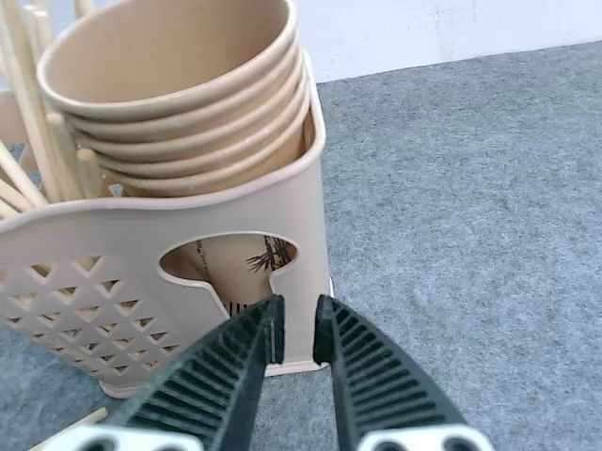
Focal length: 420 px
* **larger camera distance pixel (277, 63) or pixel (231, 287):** pixel (231, 287)
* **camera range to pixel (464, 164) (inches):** 14.0
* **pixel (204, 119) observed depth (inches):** 4.2
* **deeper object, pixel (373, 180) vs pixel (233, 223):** pixel (373, 180)
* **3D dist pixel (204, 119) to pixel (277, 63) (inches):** 1.0
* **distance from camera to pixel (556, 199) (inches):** 12.6
